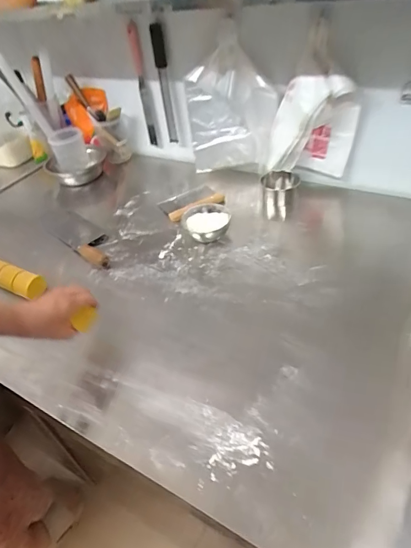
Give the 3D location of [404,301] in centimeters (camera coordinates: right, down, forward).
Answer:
(34.5, 4.7, 69.3)

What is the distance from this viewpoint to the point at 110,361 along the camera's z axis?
0.70 m

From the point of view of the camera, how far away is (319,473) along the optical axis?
0.52 m

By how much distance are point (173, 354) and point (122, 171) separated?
0.76m

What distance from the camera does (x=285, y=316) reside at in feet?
2.34

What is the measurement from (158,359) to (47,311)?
0.20 metres

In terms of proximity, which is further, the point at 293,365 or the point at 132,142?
the point at 132,142

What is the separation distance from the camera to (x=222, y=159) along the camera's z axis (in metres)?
1.06

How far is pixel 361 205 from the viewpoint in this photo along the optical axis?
96.9cm

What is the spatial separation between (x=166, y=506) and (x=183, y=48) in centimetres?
114.9

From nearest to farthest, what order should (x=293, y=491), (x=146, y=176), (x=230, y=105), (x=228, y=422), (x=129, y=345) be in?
(x=293, y=491)
(x=228, y=422)
(x=129, y=345)
(x=230, y=105)
(x=146, y=176)

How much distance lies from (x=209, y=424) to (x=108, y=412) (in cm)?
15.8

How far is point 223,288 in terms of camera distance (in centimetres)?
78.9

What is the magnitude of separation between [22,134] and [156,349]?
39.36 inches

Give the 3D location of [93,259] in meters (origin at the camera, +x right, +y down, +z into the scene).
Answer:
(-0.251, -0.033, 0.894)

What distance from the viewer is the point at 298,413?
588 mm

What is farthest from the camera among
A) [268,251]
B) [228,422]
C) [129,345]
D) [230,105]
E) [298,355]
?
[230,105]

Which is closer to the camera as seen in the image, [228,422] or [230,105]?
[228,422]

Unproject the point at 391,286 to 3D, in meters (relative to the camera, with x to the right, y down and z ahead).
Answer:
(0.339, 0.024, 0.729)

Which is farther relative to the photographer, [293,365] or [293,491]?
[293,365]

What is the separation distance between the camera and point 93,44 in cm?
104.8

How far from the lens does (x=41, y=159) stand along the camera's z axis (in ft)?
4.33

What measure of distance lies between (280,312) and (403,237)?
420mm
